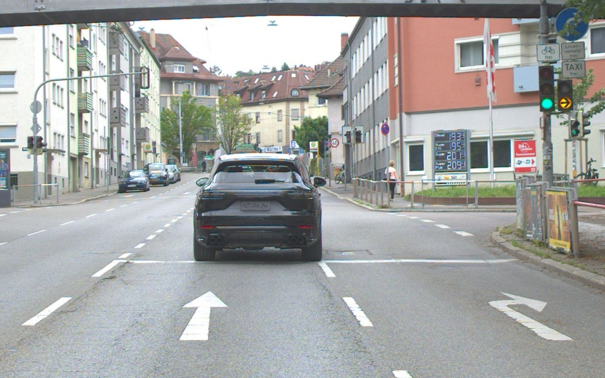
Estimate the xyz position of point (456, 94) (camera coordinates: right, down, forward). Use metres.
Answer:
(6.55, -3.99, 63.49)

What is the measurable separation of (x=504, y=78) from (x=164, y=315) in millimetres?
41532

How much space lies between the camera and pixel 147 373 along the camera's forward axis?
10.8 meters

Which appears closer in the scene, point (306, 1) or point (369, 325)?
point (369, 325)

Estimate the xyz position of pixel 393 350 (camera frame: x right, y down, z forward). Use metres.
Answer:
(0.74, 1.32, 12.18)

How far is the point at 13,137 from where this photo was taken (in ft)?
238

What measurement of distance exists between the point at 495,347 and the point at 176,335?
2.81 meters

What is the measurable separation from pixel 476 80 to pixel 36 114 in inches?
891

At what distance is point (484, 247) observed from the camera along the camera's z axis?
26286 mm

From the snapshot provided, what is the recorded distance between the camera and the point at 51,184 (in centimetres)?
6833

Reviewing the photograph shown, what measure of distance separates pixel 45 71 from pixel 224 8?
3959 centimetres

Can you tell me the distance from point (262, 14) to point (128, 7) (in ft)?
12.0

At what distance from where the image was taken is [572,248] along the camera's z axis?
73.7 ft

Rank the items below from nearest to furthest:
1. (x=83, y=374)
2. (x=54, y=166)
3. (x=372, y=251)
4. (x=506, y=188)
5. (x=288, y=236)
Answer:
1. (x=83, y=374)
2. (x=288, y=236)
3. (x=372, y=251)
4. (x=506, y=188)
5. (x=54, y=166)

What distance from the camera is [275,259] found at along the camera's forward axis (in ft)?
77.7

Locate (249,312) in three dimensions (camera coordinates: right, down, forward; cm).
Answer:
(-55, 126, 1530)

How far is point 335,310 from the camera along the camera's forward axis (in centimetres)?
1562

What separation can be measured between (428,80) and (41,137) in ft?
65.9

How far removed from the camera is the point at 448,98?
63.8 metres

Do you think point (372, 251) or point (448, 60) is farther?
point (448, 60)

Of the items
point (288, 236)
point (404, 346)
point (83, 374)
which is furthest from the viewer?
point (288, 236)

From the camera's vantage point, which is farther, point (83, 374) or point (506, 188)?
point (506, 188)

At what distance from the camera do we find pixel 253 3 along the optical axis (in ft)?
107
